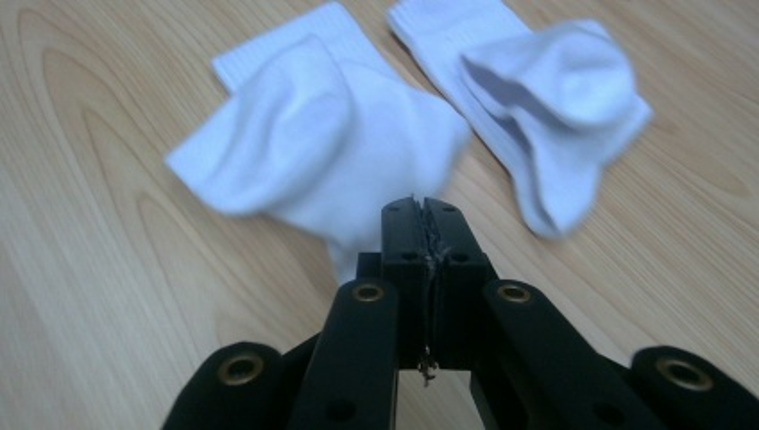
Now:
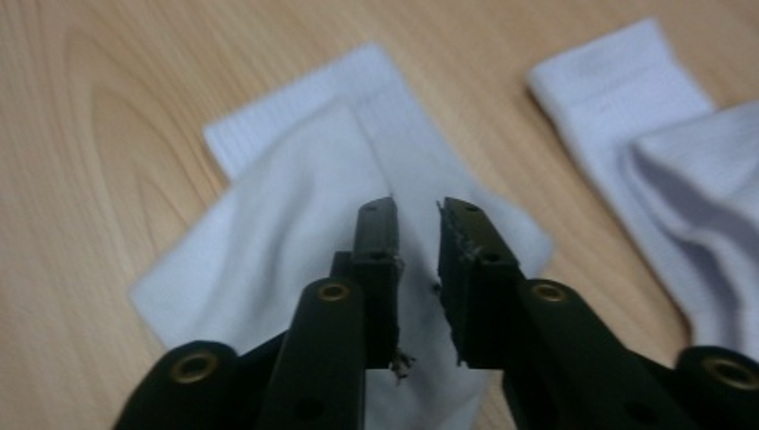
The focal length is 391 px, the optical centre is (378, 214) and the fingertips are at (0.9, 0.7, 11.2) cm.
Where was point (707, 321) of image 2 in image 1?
[519, 169]
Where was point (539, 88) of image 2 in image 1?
[394, 25]
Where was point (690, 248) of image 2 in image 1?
[505, 123]
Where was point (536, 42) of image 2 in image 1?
out of view
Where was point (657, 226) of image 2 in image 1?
[487, 114]
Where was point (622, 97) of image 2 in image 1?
[461, 30]
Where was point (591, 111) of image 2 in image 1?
[436, 40]
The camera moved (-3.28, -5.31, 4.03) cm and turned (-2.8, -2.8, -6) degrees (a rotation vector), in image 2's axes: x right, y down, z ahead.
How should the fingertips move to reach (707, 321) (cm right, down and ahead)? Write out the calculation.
Match in image 1: (519, 169)
Lens distortion: small
Corrected for the turn = (519, 169) rotated by (2.8, 2.8, 6) degrees = (547, 165)
Parallax in x = 547 - 707 = -160 px
Pixels from centre = 547 - 378 = 169 px
Depth = (focal length * move right - pixels from centre * move ahead) / parallax = (391 * (-3.28) - 169 * 4.03) / (-160) = (-1282.48 - 681.07) / (-160) = -1963.55 / (-160) = 12.3 cm
Right of the camera = (x - centre x) * depth / focal length = (707 - 378) * 12.3 / 391 = 10.3 cm
Down from the camera = (y - centre y) * depth / focal length = (321 - 214) * 12.3 / 391 = 3.4 cm
Offset = (right, down, depth) - fingertips = (10.3, 3.4, 12.3) - (0.9, 0.7, 11.2) = (9.4, 2.7, 1.1) cm
Is that point where the fingertips would close? no
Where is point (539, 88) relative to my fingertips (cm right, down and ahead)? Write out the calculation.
Match in image 1: (394, 25)
Lens distortion: small
Corrected for the turn = (394, 25) rotated by (2.8, 2.8, 6) degrees = (435, 4)
Parallax in x = 435 - 539 = -104 px
Pixels from centre = 435 - 378 = 57 px
Depth = (focal length * move right - pixels from centre * move ahead) / parallax = (391 * (-3.28) - 57 * 4.03) / (-104) = (-1282.48 - 229.71) / (-104) = -1512.19 / (-104) = 14.5 cm
Right of the camera = (x - centre x) * depth / focal length = (539 - 378) * 14.5 / 391 = 6.0 cm
Down from the camera = (y - centre y) * depth / focal length = (88 - 214) * 14.5 / 391 = -4.7 cm
Offset = (right, down, depth) - fingertips = (6.0, -4.7, 14.5) - (0.9, 0.7, 11.2) = (5.1, -5.4, 3.3) cm
Is that point where the fingertips would close? no
